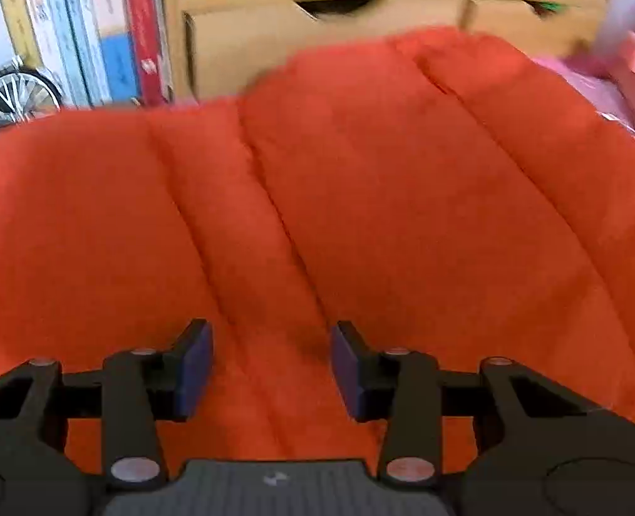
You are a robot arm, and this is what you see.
- Is it point (605,78) or point (520,303) that's closer to the camera?
- point (520,303)
- Quick one: depth of point (548,288)? No need to be exact.
- roughly 164 mm
- How far are point (520,303) and point (605,78) from each other? No need to be exact.
- roughly 415 mm
- how far away is point (590,13) from the camera in this shot
No need to be exact.
- roughly 407 mm
